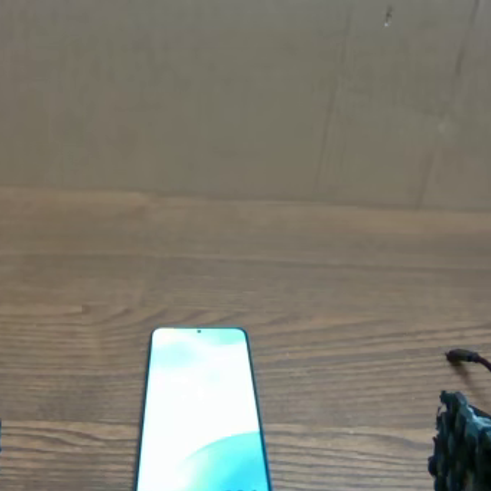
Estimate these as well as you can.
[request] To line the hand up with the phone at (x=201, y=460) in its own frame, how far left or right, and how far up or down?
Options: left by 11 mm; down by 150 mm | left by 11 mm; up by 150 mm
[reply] left by 11 mm; down by 150 mm
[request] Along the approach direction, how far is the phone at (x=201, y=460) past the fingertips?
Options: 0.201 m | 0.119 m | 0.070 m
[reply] 0.119 m
